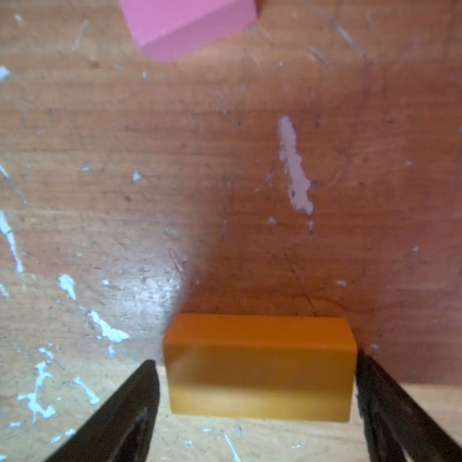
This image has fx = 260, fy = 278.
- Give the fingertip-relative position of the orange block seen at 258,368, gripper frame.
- Should be 1 millimeter to the left, 13 millimeters up and 7 millimeters back.
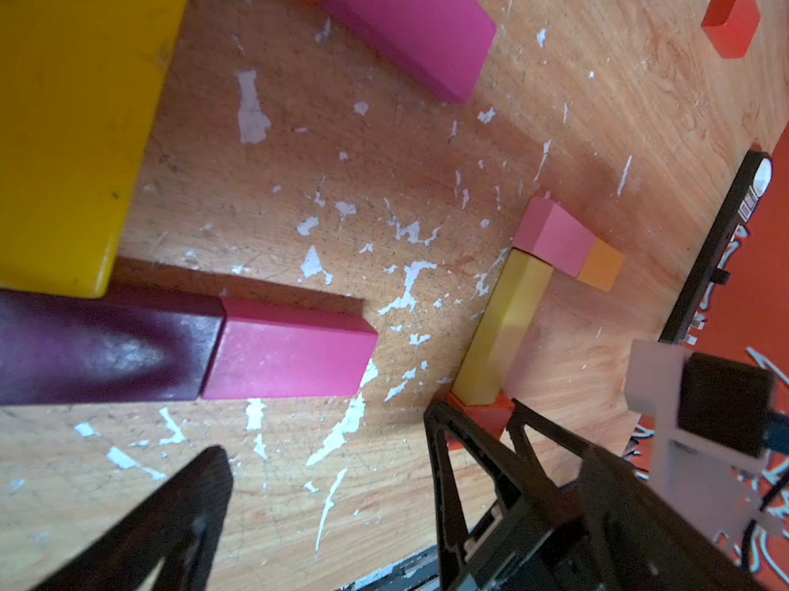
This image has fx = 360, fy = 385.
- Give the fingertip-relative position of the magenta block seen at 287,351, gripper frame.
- Should be 40 millimeters to the left, 6 millimeters up and 35 millimeters forward.
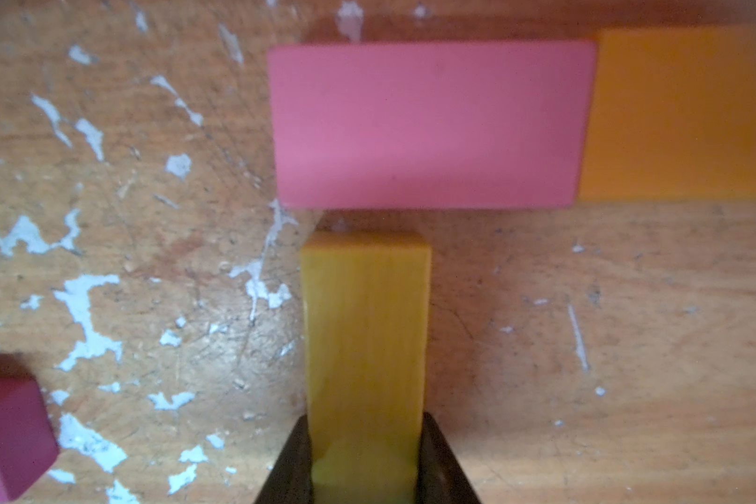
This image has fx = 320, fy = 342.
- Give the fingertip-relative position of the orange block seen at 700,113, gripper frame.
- Should be 66 millimeters to the right, 83 millimeters up and 6 millimeters forward.
